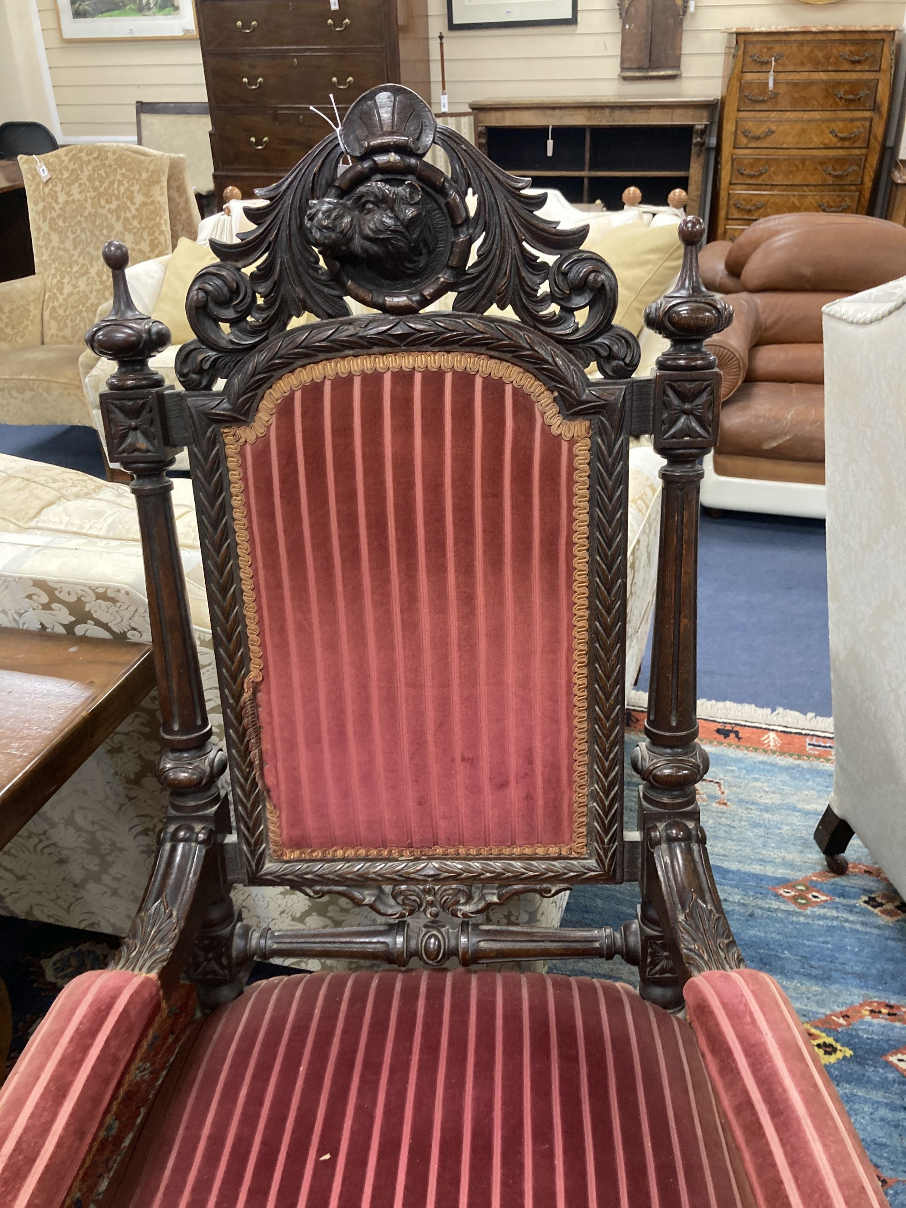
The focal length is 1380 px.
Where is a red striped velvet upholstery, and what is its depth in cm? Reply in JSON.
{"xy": [416, 611], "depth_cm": 152.1}
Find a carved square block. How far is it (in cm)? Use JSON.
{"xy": [686, 411], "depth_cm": 142.8}
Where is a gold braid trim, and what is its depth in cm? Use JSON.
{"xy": [579, 578], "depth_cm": 149.5}
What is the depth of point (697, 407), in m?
1.426
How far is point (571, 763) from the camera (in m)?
1.561
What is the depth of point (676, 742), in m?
1.575
